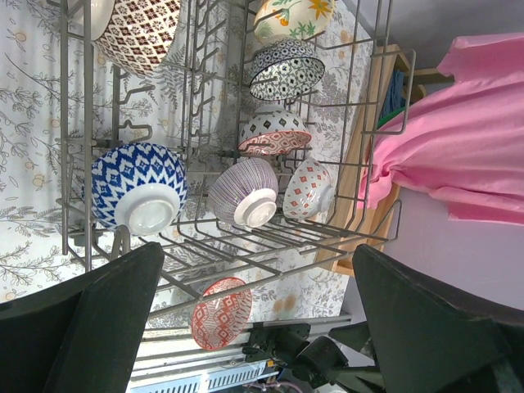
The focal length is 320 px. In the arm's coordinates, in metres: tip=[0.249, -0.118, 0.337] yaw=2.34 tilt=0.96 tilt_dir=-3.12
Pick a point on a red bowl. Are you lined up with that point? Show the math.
Red bowl: at (219, 319)
Spot straight below the gripper: (91, 179)
Error right in the image: about 0.174 m
Error up in the image: about -0.255 m
Image right, in the arm's axes = (cos(yaw), sin(yaw)) = (cos(2.34), sin(2.34)) = (-0.696, 0.718)
Image up, in the arm's axes = (-sin(yaw), cos(yaw)) = (-0.718, -0.696)
Move = error right * image right + error up * image up = 0.174 * (-0.696, 0.718) + (-0.255) * (-0.718, -0.696) = (0.062, 0.302) m
Target = tip + move = (0.249, -0.118) + (0.062, 0.302) = (0.311, 0.184) m
Distance to move = sqrt(0.062^2 + 0.302^2) = 0.308 m
Lined up (within 0.02 m)? 0.308 >= 0.02, so no
